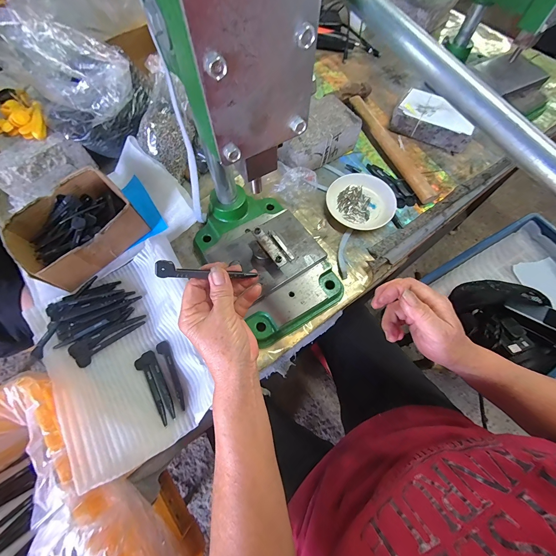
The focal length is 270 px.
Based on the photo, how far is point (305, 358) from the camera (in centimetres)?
88.6

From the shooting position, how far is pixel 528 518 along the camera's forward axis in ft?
0.61

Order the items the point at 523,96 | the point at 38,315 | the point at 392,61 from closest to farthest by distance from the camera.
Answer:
1. the point at 38,315
2. the point at 523,96
3. the point at 392,61

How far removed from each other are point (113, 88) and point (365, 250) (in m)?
0.46

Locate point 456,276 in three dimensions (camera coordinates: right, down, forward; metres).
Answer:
(0.444, -0.004, 0.679)

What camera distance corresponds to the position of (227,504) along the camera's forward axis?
23.3cm

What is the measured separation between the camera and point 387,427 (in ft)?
1.20

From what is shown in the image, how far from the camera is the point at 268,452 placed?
266 mm

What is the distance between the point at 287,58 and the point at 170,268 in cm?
18.8

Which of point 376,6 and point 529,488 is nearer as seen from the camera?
point 376,6

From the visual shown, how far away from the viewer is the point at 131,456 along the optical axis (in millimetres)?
314

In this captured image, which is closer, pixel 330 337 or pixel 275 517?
pixel 275 517

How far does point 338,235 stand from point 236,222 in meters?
0.17

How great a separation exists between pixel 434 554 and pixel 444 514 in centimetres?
2.8

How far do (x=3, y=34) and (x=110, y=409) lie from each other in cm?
52.5

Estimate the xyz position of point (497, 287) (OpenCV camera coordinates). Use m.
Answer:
(0.486, 0.021, 0.604)

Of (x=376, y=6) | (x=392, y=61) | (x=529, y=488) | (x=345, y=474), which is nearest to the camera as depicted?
(x=376, y=6)

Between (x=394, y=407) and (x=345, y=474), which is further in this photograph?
(x=394, y=407)

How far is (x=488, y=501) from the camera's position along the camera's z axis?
0.20 m

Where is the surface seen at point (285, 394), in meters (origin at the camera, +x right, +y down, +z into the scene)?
(0.024, 0.358, 0.838)

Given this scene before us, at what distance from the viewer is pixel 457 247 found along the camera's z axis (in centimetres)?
105.3

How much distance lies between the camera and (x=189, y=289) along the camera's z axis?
0.27 meters

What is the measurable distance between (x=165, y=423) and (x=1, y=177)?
1.478ft
